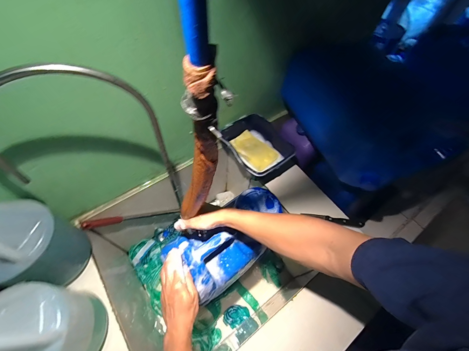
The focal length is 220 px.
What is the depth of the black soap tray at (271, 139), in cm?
68.5
